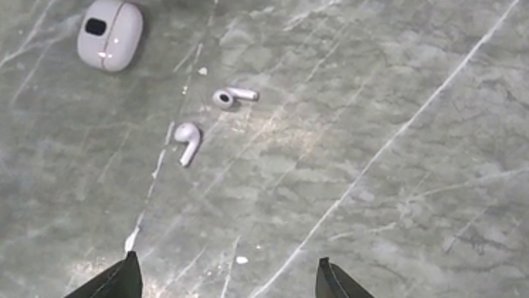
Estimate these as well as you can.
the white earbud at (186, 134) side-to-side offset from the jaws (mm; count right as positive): -40
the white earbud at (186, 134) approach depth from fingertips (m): 0.22
